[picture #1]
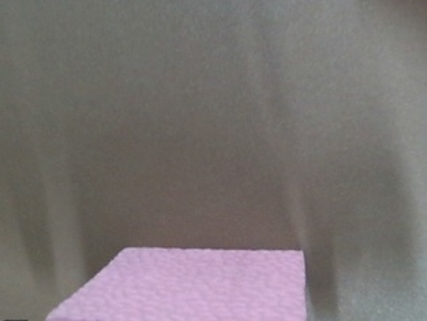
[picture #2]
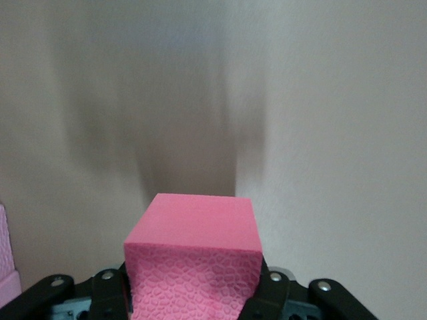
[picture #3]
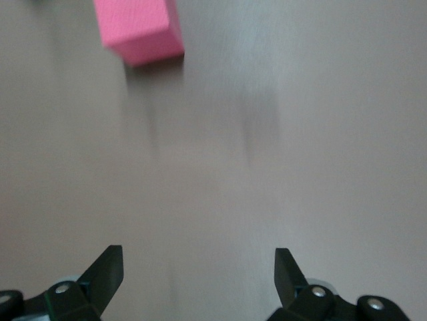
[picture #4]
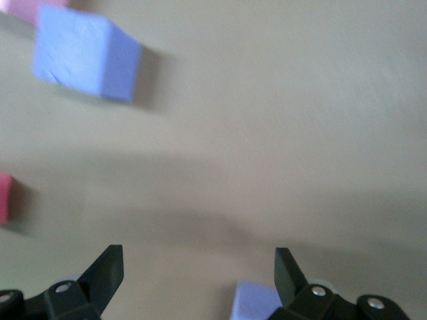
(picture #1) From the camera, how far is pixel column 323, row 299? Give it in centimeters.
about 17.1 cm
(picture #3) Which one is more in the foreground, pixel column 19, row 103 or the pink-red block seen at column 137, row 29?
the pink-red block seen at column 137, row 29
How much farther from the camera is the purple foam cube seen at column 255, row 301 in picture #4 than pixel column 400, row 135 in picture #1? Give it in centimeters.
8.4 cm
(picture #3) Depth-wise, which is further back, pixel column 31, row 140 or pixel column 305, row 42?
pixel column 31, row 140
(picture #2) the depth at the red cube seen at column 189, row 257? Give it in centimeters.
about 11.0 cm
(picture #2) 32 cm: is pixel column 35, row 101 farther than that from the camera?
no
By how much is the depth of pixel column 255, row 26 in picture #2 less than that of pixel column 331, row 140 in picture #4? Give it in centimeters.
7.0 cm
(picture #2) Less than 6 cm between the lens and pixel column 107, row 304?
no
